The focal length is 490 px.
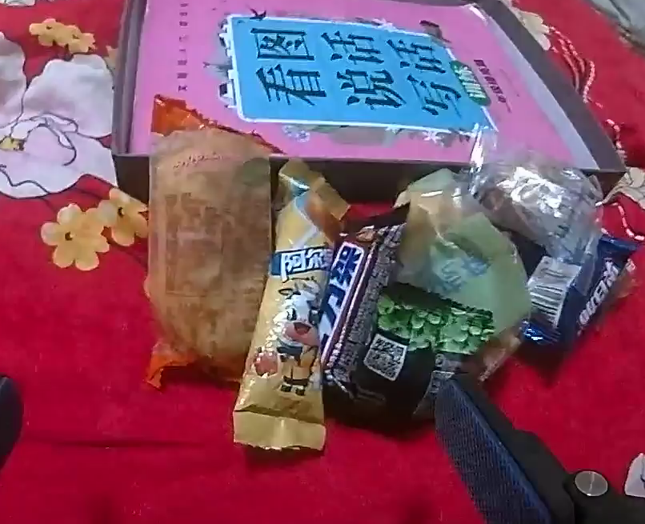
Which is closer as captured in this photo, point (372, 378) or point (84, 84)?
point (372, 378)

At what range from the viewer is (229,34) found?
29.9 cm

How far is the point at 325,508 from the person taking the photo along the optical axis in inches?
6.42

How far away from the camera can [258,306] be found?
0.177 metres

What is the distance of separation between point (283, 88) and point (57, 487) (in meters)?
0.238

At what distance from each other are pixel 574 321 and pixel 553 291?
18mm

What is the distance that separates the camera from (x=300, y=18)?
12.93 inches

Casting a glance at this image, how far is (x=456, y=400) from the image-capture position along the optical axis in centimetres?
10.7

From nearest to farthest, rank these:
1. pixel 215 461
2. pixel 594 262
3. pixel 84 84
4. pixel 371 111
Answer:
pixel 215 461
pixel 594 262
pixel 84 84
pixel 371 111

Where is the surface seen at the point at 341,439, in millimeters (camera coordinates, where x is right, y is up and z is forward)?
(9, -67, 180)

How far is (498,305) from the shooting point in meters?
0.176

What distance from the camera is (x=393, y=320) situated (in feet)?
0.535

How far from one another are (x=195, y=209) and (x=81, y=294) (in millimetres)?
59

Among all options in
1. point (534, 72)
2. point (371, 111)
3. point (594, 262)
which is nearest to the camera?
point (594, 262)

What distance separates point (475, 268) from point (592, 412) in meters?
0.112

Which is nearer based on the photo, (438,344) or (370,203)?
(438,344)

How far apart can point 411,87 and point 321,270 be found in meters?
0.181

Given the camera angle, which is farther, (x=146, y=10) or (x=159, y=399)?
(x=146, y=10)

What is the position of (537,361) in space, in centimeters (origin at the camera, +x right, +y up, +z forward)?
(10.7, -4.9, 22.5)

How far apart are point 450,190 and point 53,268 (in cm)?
16.7

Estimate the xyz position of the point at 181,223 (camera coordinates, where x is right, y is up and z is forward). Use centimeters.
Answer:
(-4.8, 1.3, 16.3)

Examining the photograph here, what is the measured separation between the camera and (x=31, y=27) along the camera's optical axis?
231mm

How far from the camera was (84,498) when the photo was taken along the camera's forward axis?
0.463 feet
